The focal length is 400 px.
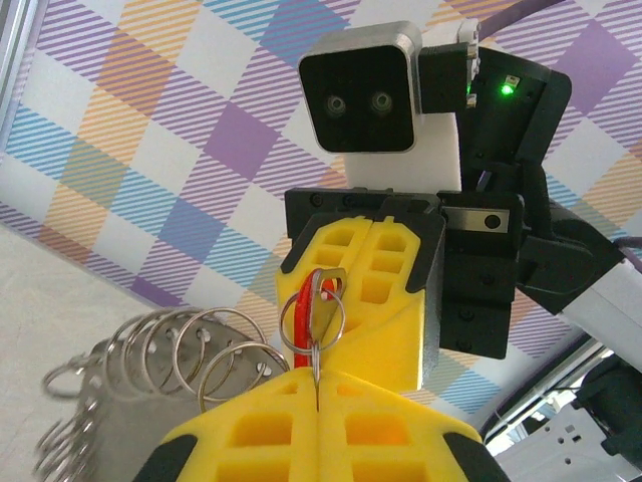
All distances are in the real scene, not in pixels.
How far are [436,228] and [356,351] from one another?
5.3 centimetres

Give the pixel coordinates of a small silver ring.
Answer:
[323, 306]

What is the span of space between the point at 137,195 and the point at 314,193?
0.545 metres

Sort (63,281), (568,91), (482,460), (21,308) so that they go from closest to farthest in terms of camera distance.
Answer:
(482,460) < (568,91) < (21,308) < (63,281)

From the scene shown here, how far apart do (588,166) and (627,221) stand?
122 mm

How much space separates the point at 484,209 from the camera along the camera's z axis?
15.8cm

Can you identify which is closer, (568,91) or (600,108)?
(568,91)

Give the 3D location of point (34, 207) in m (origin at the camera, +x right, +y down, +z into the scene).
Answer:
(-0.471, -0.059, 0.654)

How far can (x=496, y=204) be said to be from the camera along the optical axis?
6.20 inches

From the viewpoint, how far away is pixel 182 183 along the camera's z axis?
2.051 feet

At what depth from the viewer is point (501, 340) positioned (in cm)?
16.1

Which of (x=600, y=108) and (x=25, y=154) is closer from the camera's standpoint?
(x=600, y=108)

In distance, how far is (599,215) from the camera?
0.615 m

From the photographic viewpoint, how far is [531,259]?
8.97 inches

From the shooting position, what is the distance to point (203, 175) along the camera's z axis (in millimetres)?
619

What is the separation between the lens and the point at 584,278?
22.7 centimetres

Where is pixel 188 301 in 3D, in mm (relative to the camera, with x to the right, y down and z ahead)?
(-232, 108, 718)

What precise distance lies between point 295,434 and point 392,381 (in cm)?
6.0
